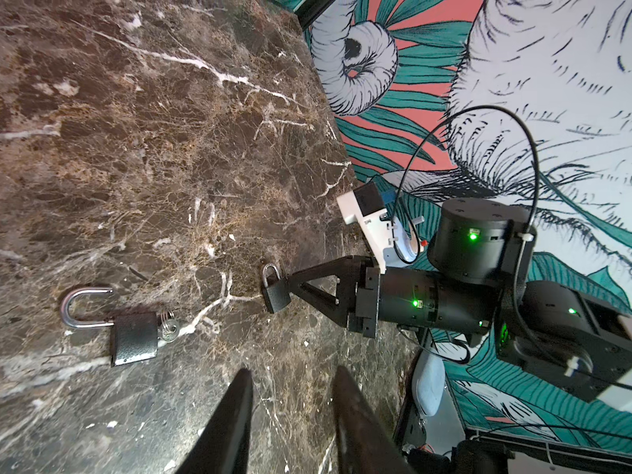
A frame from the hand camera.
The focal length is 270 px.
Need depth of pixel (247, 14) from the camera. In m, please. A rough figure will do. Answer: 0.39 m.
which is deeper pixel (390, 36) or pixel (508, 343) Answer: Pixel (390, 36).
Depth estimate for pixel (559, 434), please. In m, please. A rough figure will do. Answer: 0.63 m.
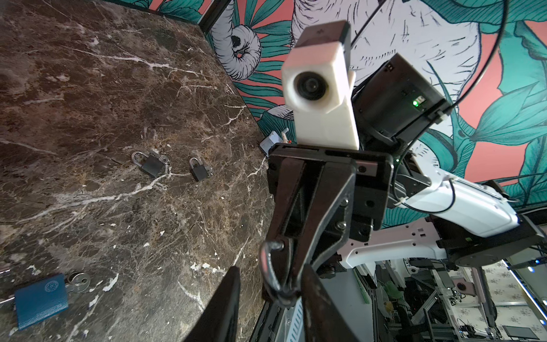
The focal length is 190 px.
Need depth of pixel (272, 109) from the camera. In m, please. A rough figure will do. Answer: 0.74 m.
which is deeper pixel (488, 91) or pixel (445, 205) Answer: Pixel (488, 91).
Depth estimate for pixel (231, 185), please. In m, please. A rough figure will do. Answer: 0.49 m.
